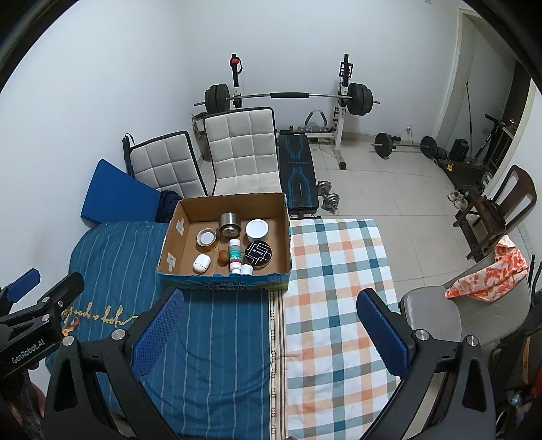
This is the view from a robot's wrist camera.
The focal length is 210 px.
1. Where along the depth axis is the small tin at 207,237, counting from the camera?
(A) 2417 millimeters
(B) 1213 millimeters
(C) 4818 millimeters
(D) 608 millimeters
D
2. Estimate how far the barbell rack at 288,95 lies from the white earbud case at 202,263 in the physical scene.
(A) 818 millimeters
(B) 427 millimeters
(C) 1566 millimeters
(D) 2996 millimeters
C
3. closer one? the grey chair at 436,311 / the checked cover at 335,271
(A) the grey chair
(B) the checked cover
B
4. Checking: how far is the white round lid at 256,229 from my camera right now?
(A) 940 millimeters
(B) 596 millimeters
B
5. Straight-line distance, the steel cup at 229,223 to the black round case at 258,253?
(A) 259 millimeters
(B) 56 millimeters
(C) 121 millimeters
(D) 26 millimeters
C
